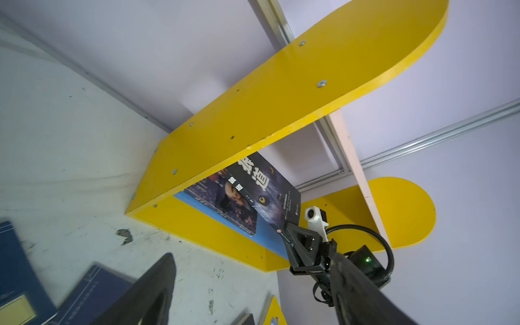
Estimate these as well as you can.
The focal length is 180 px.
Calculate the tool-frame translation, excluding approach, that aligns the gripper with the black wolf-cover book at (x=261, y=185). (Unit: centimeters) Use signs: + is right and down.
1.8, 13.1
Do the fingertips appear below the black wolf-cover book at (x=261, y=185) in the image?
yes
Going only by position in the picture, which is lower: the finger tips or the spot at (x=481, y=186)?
the finger tips
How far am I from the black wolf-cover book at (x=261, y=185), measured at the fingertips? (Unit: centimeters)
29.3
